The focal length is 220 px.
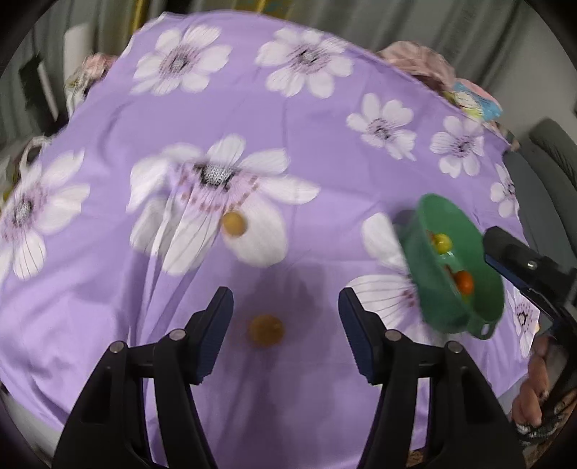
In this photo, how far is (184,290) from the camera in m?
0.17

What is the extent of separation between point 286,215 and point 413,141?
57.1 centimetres

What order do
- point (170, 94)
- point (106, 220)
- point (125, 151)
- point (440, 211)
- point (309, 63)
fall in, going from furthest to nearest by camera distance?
point (309, 63), point (170, 94), point (440, 211), point (125, 151), point (106, 220)

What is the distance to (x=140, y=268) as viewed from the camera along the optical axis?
0.496ft

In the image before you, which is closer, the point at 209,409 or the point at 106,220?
the point at 209,409

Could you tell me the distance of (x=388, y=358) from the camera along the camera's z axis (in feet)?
0.21

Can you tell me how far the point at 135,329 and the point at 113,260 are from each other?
71 millimetres

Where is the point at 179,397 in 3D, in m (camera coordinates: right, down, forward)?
(-0.032, 0.046, 0.045)

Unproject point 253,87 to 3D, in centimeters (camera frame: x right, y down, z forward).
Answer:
(-8.5, -35.3, 43.7)

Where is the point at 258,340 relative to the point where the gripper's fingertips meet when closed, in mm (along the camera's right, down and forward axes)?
(-24, 46, 26)

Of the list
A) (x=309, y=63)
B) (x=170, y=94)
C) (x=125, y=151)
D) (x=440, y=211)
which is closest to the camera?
(x=125, y=151)

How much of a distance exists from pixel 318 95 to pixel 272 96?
0.393 feet

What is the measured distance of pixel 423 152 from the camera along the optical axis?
574 mm

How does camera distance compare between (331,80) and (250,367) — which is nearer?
(250,367)

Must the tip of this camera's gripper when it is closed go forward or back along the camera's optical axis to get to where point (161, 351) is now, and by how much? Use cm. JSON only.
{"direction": "back", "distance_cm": 6.8}

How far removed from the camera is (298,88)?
45.8cm

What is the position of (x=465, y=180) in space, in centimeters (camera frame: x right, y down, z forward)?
(60.3, -19.1, 56.1)

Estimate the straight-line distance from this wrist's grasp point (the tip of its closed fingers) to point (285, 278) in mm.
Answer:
84

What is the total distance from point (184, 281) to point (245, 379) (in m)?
0.10

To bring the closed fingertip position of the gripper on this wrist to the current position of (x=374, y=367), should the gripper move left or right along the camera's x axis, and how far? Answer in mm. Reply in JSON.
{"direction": "right", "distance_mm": 29}

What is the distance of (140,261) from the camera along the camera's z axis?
15.3 cm

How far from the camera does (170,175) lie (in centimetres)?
20.8

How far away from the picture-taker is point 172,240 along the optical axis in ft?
0.63

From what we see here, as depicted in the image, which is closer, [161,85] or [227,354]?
[227,354]

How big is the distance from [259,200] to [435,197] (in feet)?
0.81

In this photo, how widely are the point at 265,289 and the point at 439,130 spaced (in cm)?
71.5

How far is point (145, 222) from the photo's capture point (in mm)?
169
